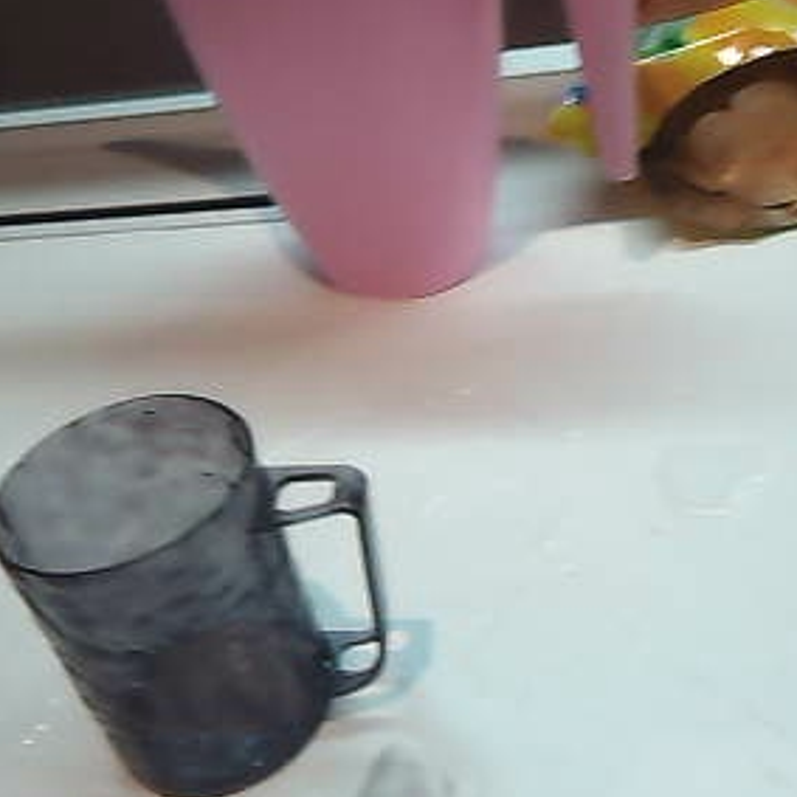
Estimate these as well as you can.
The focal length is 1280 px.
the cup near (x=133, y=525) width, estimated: 4 inches
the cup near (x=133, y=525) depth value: 15 inches
